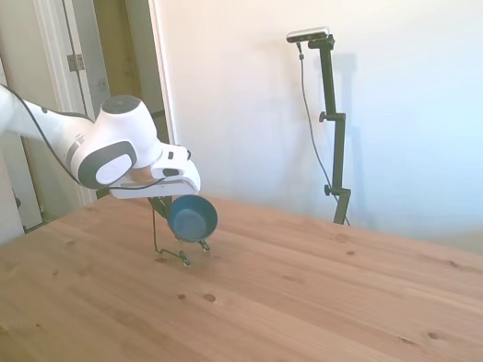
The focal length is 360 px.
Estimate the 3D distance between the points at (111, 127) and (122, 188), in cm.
20.6
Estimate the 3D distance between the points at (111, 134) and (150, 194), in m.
0.22
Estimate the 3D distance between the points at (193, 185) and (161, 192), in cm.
7.5
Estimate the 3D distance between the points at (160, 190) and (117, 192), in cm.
9.9
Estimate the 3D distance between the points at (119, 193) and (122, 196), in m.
0.01
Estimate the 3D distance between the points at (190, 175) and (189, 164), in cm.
2.8
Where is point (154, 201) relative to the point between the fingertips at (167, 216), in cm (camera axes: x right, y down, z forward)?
-2.6, -4.5, -5.4
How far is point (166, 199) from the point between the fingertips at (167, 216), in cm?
8.0
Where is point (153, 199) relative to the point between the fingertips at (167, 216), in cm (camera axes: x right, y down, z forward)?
-2.7, -5.0, -5.9
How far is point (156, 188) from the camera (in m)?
0.78
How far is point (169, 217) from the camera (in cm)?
86.6
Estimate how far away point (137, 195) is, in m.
0.80
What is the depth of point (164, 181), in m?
0.77
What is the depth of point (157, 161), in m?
0.71
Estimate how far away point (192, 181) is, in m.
0.75
